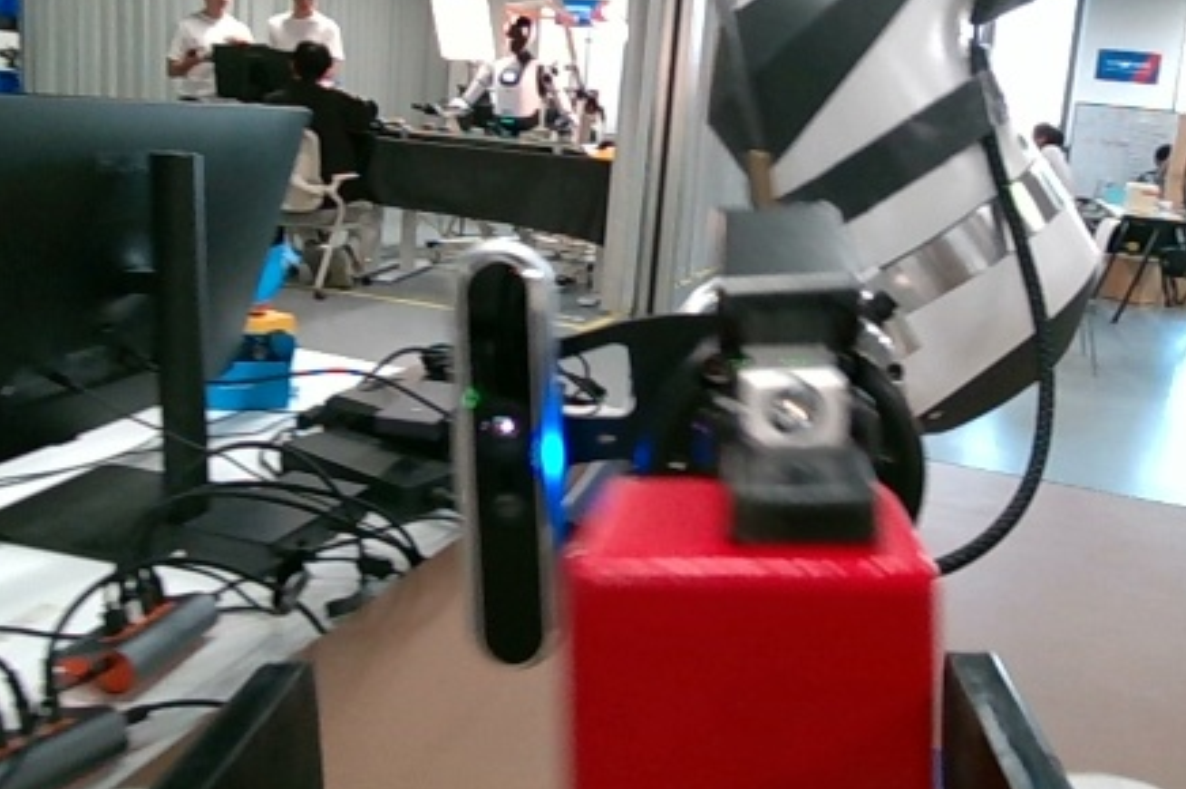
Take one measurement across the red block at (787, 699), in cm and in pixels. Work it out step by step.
Real size ≈ 5.1 cm
Edge pixels: (572, 699), (934, 699)
Size in the image = 934 − 572 = 362 px
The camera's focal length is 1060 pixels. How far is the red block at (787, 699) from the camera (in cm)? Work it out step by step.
Depth = focal length × real size ÷ size in the image = 1060 × 5.1 ÷ 362 = 14.9 cm
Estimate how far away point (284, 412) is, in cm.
129.2
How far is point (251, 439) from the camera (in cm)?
116.9
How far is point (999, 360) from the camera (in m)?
0.359
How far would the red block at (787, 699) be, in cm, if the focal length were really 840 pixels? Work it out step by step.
Depth = focal length × real size ÷ size in the image = 840 × 5.1 ÷ 362 = 11.8 cm
